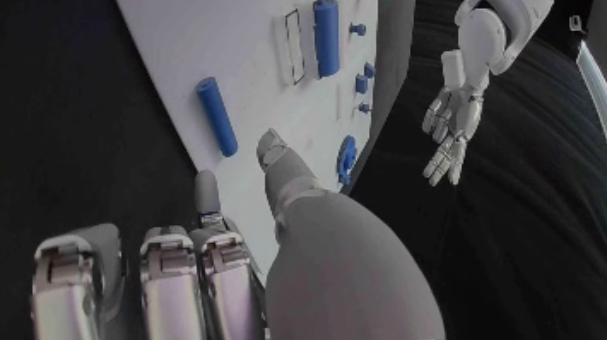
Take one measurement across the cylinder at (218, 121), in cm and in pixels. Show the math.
True size ≈ 5.1 cm
Edge pixels: (203, 81), (231, 156)
Size in the image = √((231 - 203)² + (156 - 81)²) = 80 px
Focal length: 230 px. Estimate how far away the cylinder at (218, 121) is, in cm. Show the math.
Depth = focal length × true size / size in the image = 230 × 5.1 / 80 = 14.7 cm
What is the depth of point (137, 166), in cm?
13.3
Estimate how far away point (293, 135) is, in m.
0.261
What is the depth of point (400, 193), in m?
0.874
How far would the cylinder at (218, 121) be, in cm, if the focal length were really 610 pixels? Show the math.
Depth = focal length × true size / size in the image = 610 × 5.1 / 80 = 38.9 cm
